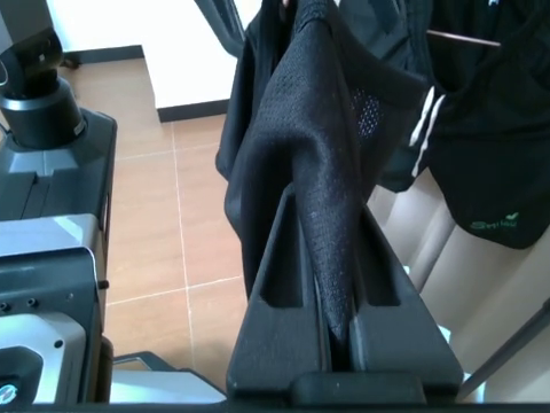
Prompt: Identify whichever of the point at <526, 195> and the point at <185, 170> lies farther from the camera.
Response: the point at <185, 170>

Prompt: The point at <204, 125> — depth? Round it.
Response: 7 feet

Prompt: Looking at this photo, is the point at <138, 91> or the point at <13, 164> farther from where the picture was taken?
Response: the point at <138, 91>

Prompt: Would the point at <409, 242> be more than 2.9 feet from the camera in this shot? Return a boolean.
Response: true

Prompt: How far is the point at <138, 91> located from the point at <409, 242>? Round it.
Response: 6 feet

